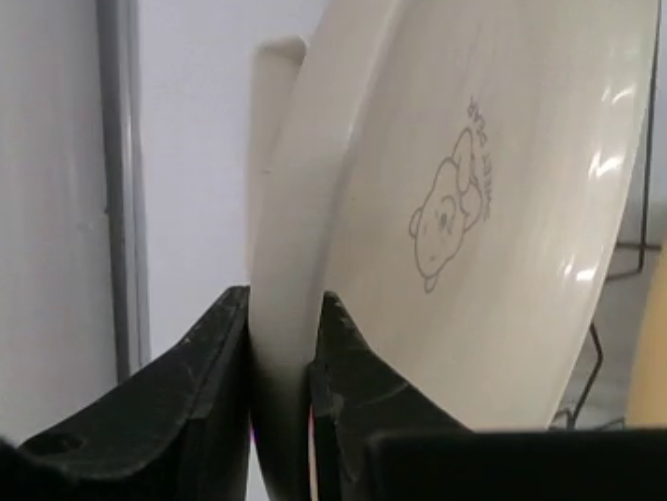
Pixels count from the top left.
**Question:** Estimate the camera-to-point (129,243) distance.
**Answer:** Approx. 61.5 cm.

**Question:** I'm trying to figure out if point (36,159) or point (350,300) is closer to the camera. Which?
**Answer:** Point (350,300).

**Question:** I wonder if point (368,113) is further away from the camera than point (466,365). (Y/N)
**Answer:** N.

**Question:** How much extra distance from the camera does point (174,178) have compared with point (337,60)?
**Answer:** Approx. 44.9 cm.

